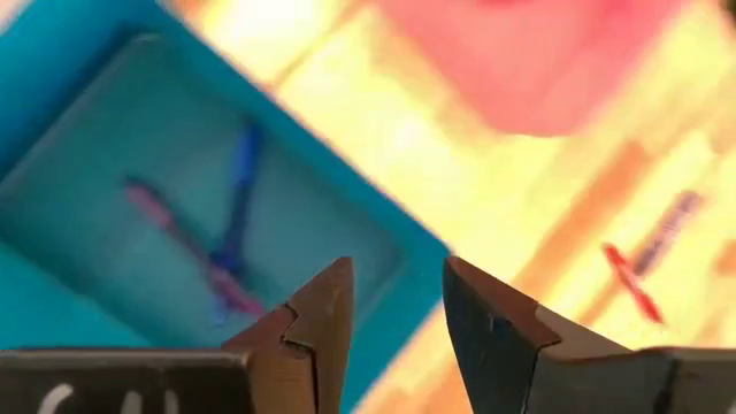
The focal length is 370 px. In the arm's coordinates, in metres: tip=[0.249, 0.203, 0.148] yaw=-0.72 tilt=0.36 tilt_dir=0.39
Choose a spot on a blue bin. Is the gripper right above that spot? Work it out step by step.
Blue bin: at (127, 101)
Going straight down, the gripper lands at: (348, 231)
Offset right in the picture: about -0.143 m
Offset up in the picture: about 0.086 m
Picture right, in the arm's axes = (cos(yaw), sin(yaw)) = (cos(-0.72), sin(-0.72)) = (0.752, -0.659)
Picture up, in the arm's axes = (-sin(yaw), cos(yaw)) = (0.659, 0.752)
Move = offset right * picture right + offset up * picture up = -0.143 * (0.752, -0.659) + 0.086 * (0.659, 0.752) = (-0.051, 0.159) m
Target = tip + move = (0.249, 0.203) + (-0.051, 0.159) = (0.198, 0.362) m
Length of the move = sqrt((-0.051)^2 + 0.159^2) = 0.167 m
Lined up (within 0.02 m)? 0.167 >= 0.02, so no
